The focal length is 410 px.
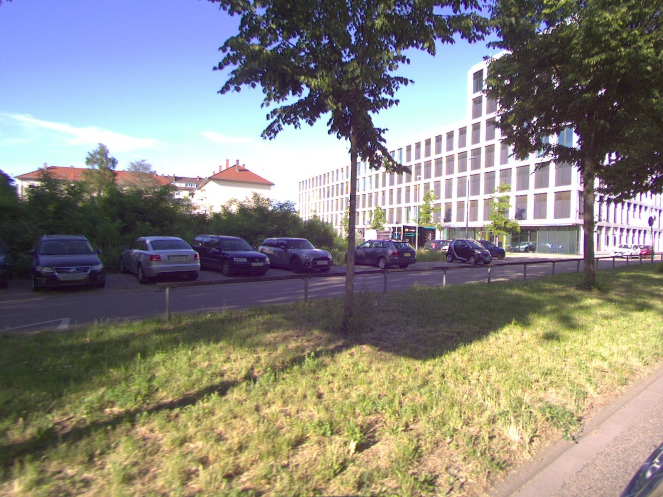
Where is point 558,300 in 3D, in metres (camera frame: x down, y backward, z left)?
(1.16, -9.33, -5.21)

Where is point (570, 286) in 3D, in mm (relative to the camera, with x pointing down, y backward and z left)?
(1104, -12216, -7179)

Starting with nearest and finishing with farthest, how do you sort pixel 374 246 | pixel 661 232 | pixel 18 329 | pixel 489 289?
pixel 18 329 < pixel 489 289 < pixel 374 246 < pixel 661 232

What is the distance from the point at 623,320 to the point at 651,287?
23.4 ft

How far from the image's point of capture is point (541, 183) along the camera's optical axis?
153 ft

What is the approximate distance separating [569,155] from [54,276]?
15751 millimetres

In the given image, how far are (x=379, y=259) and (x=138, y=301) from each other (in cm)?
1319

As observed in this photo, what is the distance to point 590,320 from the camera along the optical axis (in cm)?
708

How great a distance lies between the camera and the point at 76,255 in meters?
12.3

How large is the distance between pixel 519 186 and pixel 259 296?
4612 cm

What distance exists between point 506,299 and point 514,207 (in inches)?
1774

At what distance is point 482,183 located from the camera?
179 ft

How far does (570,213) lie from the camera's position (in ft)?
142

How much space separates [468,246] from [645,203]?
49.4 metres

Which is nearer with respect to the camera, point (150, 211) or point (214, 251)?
point (214, 251)

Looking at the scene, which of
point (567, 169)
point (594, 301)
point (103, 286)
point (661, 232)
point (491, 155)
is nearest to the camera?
point (594, 301)

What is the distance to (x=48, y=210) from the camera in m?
21.9

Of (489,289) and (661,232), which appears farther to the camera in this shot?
(661,232)

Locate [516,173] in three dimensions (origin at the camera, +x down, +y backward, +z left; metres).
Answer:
(-8.78, -49.40, -22.54)

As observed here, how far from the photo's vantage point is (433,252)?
27.9 metres

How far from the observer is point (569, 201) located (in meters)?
43.3

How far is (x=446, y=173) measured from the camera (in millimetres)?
61572

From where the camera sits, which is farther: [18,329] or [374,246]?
[374,246]
